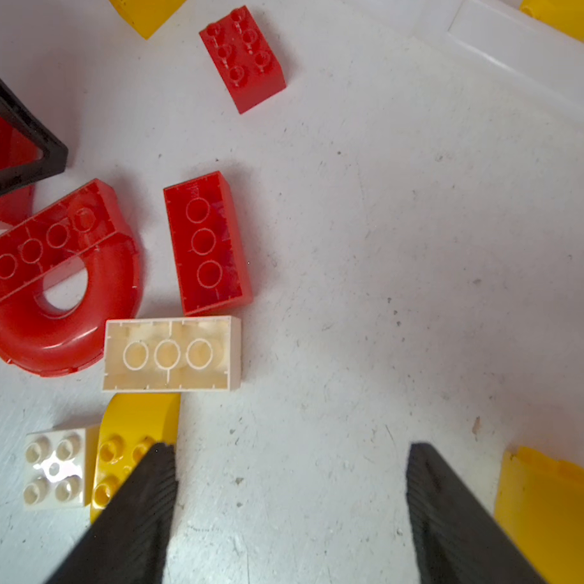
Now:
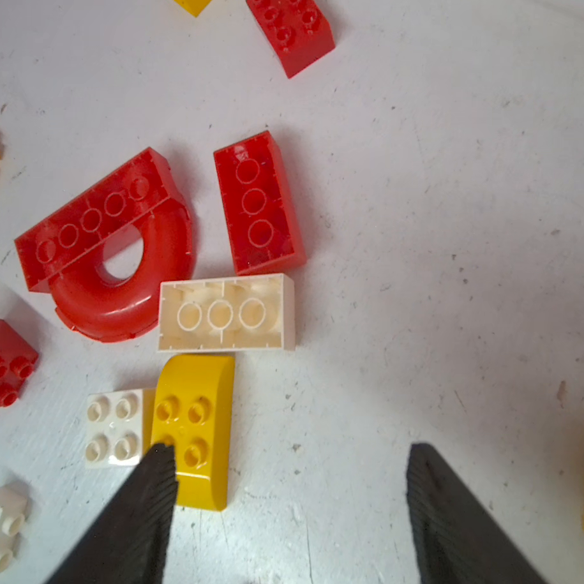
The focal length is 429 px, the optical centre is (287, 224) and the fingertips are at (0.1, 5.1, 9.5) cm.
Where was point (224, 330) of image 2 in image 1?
[171, 369]
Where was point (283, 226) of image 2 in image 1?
[231, 268]
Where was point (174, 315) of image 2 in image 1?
[120, 354]
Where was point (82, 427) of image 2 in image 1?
[19, 464]
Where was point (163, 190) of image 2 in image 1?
[110, 224]
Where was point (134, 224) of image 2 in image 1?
[79, 257]
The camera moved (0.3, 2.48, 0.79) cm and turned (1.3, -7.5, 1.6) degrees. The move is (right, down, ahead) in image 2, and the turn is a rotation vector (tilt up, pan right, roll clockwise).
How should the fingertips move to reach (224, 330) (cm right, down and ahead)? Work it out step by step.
Same point in image 1: (171, 369)
Lens distortion: small
With the camera's turn undone = (171, 369) rotated by (-1.3, 7.5, -1.6) degrees = (233, 378)
Shift in y = 378 − 330 = 48 px
Pixels from centre = 378 − 224 = 154 px
Depth = (focal length × move down − pixels from centre × move ahead) / shift = (429 × 2.48 − 154 × 0.79) / 48 = (1063.92 − 121.66) / 48 = 942.26 / 48 = 19.6 cm
Right of the camera ≈ -2.8 cm
Down from the camera ≈ 4.5 cm
Offset = (right, down, depth) − fingertips = (-2.8, 4.5, 19.6) − (0.1, 5.1, 9.5) = (-2.9, -0.6, 10.1) cm
Between the fingers? no
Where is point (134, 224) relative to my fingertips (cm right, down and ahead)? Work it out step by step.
Same point in image 1: (79, 257)
Lens distortion: small, but non-square pixels can throw off triangulation
Depth ≈ 23.6 cm
Right of the camera = (x − centre x) × depth / focal length = (134 − 287) × 23.6 / 429 = -8.4 cm
Down from the camera = (y − centre y) × depth / focal length = (224 − 224) × 23.6 / 429 = 0.0 cm
Offset = (right, down, depth) − fingertips = (-8.4, 0.0, 23.6) − (0.1, 5.1, 9.5) = (-8.5, -5.1, 14.1) cm
Between the fingers? no
